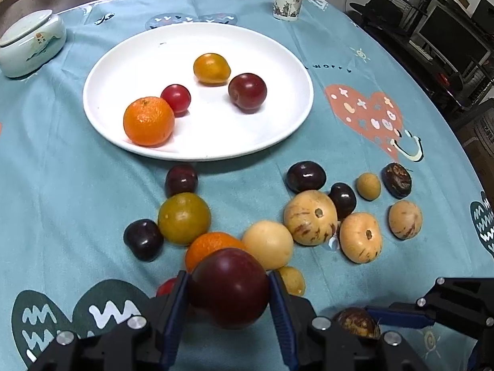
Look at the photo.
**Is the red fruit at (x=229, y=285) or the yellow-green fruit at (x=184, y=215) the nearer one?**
The nearer one is the red fruit.

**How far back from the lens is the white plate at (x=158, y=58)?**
It's 27.2 cm away.

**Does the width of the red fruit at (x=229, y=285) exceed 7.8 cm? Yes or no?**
no

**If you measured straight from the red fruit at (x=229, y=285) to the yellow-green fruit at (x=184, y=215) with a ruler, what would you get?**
That's roughly 7.4 cm.

